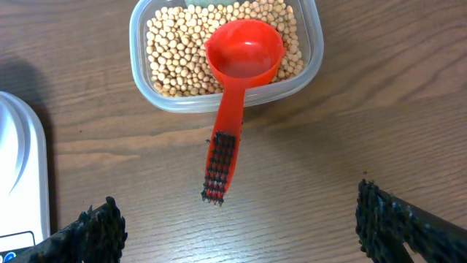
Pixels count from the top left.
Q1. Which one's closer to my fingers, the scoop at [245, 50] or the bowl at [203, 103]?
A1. The bowl

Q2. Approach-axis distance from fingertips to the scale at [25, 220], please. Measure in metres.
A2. 0.103m

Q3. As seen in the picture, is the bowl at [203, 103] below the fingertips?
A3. No

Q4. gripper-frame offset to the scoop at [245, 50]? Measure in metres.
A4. Right: 0.012m, up: 0.047m, forward: 0.155m

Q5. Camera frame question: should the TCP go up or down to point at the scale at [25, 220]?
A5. Down

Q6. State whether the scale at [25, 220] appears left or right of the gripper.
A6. Left

